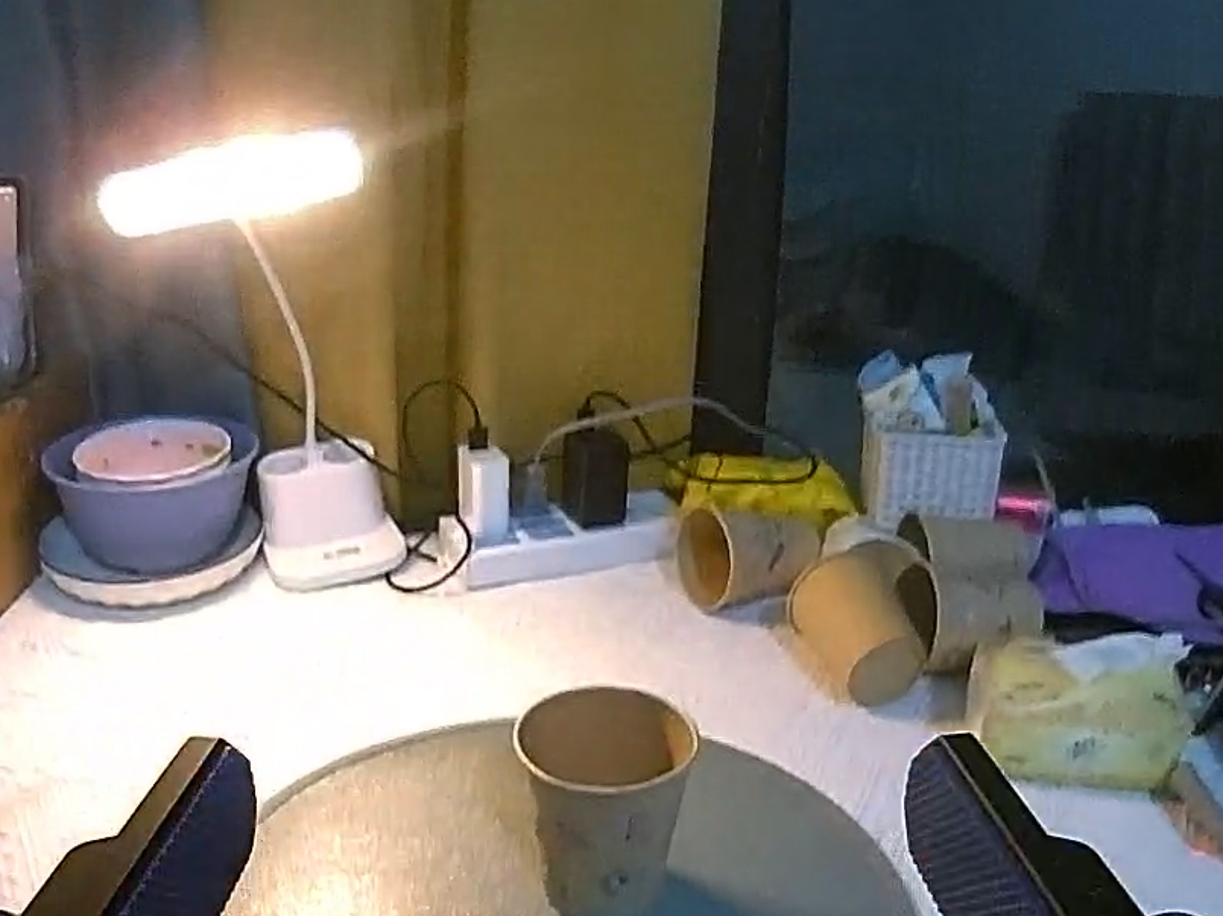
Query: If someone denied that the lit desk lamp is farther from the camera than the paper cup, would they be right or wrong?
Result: wrong
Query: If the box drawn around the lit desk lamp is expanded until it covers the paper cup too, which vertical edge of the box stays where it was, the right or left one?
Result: left
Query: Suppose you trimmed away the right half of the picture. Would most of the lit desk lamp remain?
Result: yes
